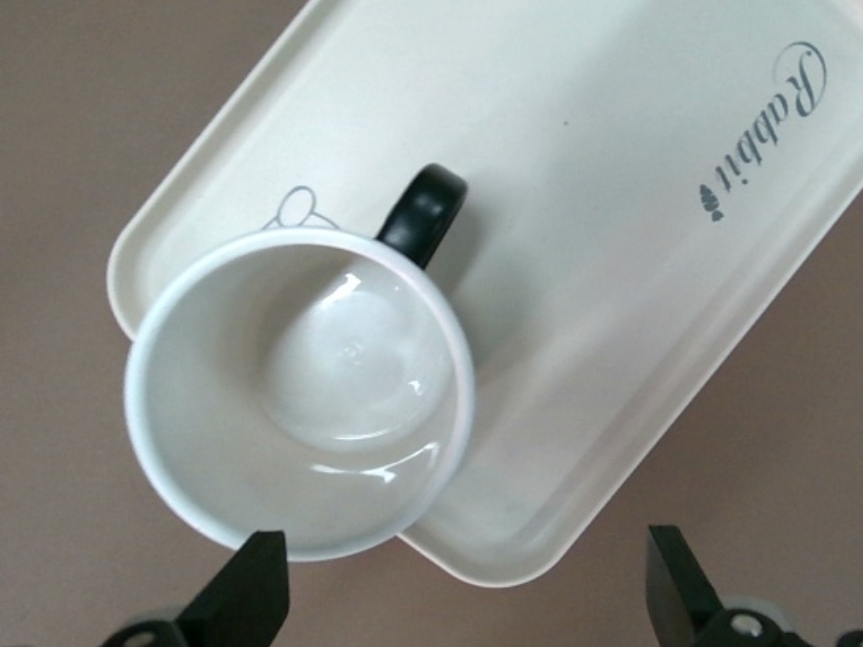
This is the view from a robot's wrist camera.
Input: How far left or right of the fingertips is the black handle at x=418, y=222 in metres? Return JSON. Use signs: + is right.
Output: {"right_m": -0.017}
Input: How far apart are the jaw tips and the tray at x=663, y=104 in metres? Return JSON.
Output: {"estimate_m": 0.196}
Input: Tell me how much farther the gripper must advance to line up with the black handle at x=418, y=222. Answer in metres. Return JSON.
Output: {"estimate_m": 0.029}
Input: The cup is how far from the camera in metres? Return JSON.
Output: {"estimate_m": 0.254}
Input: Please say if the cup is on the left or right of the tool. Return JSON.
Output: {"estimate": "left"}
